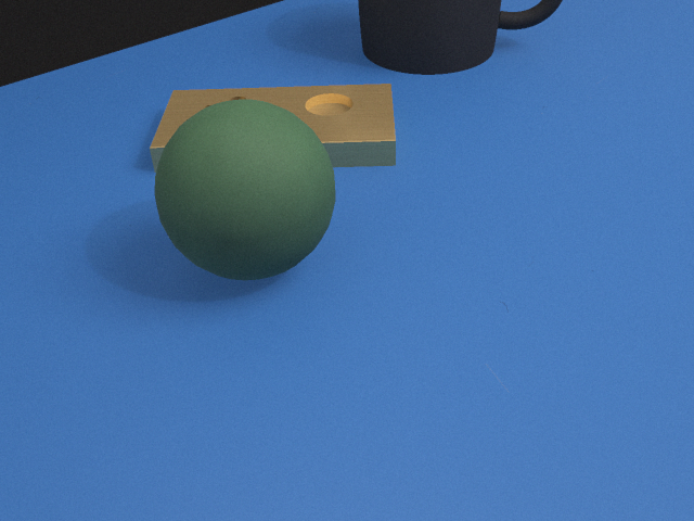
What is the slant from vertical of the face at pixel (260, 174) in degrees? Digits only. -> 40
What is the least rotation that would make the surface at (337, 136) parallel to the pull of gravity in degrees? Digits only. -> 89
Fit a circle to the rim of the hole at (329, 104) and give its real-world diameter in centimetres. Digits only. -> 2.4
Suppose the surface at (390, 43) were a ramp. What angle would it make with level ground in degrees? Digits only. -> 86
